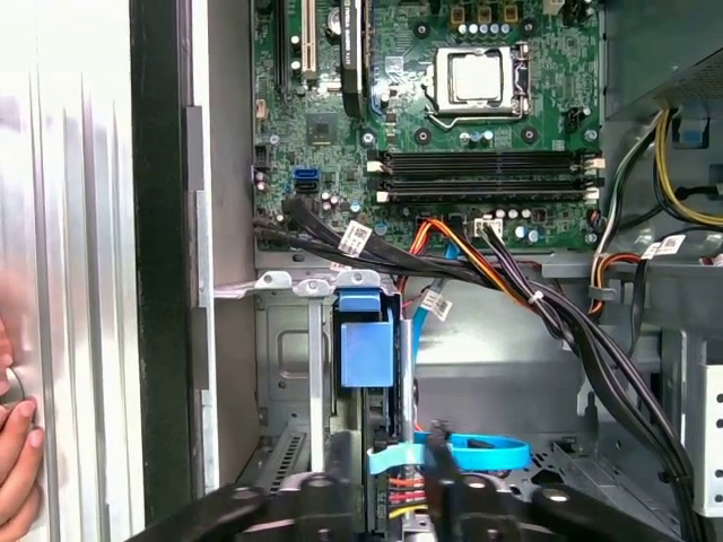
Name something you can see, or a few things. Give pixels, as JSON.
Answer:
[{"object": "blue data cable", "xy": [480, 454]}]

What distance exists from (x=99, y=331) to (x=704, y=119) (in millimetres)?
479

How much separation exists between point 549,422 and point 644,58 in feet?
0.845

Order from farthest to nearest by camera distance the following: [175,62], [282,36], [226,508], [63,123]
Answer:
[63,123] → [282,36] → [175,62] → [226,508]

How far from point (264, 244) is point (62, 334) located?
0.180 meters

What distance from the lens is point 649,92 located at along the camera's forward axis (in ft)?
0.892

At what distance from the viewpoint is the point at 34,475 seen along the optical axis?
0.340 meters

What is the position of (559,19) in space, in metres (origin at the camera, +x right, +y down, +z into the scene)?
(0.139, -0.180, 0.311)

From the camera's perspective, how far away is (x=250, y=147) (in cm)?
31.3

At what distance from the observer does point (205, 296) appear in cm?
17.0

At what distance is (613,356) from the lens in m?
0.239

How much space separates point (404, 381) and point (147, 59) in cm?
16.0

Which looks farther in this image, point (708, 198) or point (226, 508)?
point (708, 198)

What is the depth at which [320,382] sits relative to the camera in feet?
0.599

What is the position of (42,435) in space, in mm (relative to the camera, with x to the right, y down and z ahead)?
(-250, 125, 346)

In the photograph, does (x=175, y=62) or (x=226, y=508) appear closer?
(x=226, y=508)

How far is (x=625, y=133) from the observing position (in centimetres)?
32.1

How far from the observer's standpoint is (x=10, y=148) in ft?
1.117
